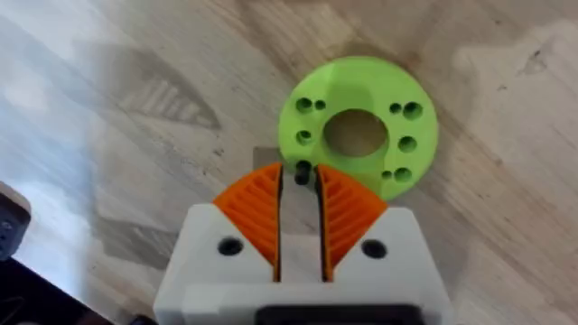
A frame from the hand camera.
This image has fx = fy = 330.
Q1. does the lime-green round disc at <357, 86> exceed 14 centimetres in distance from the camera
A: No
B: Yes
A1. B

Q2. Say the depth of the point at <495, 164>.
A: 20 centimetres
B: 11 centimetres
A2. A

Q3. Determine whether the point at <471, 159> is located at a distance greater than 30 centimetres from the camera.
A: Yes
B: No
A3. B

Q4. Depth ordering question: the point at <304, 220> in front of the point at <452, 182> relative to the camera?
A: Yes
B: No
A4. B

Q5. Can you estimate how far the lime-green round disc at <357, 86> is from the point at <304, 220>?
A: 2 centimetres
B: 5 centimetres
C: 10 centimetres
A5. C

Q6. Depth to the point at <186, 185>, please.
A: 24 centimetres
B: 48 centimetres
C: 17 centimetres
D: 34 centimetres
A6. A

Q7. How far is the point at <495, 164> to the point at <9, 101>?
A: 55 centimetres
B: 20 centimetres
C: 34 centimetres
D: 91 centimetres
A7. C

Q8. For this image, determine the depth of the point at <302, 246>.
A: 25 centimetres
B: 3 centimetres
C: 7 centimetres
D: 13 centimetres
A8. A

